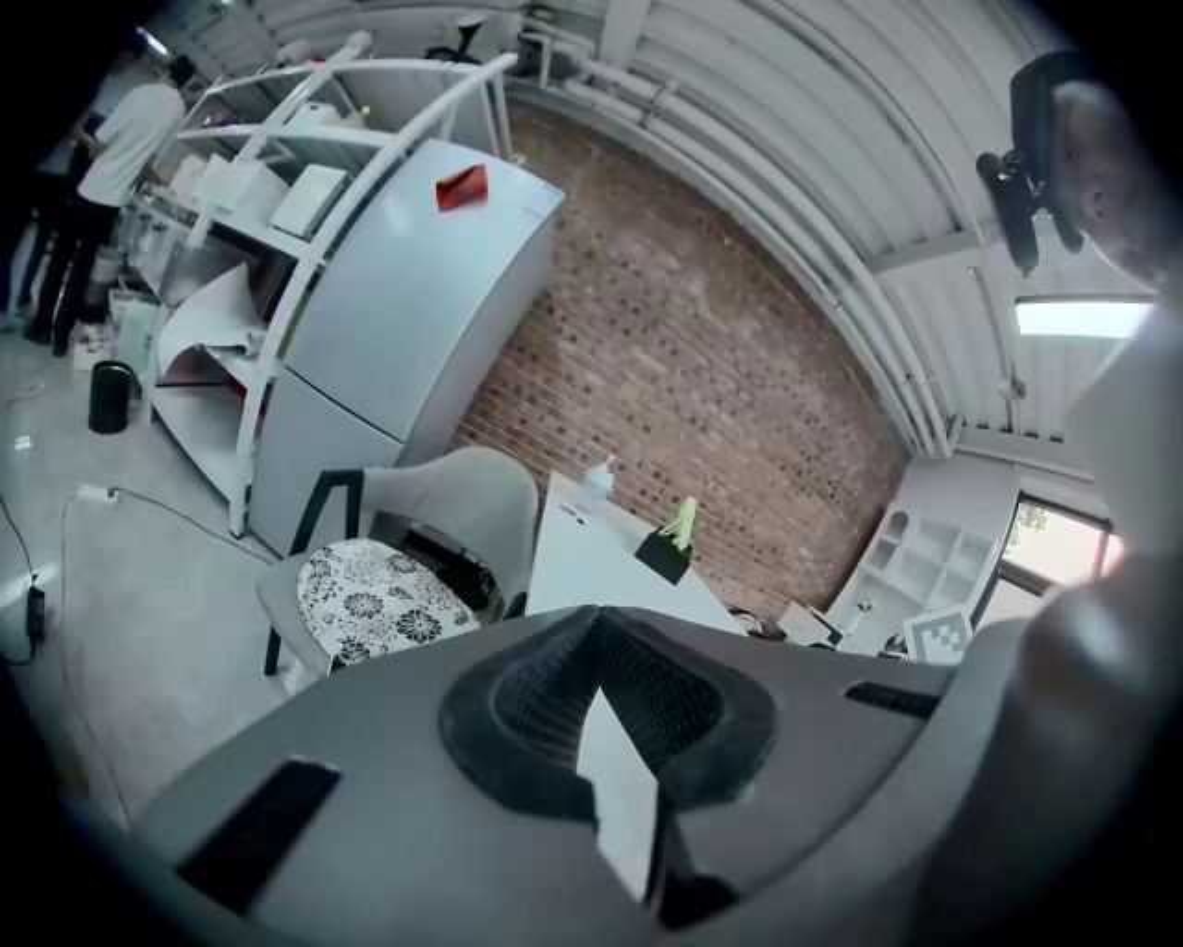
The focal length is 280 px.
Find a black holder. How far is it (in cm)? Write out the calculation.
Location: (658, 553)
Endpoints: (645, 540), (687, 568)
Size in the image = √((687 − 645)² + (568 − 540)²) = 50 px
Physical size ≈ 13.6 cm
Distance = focal length × physical size / size in the image = 280 × 13.6 / 50 = 76.2 cm
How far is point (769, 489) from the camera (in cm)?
163.0
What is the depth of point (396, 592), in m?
0.51
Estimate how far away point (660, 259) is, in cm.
123.4
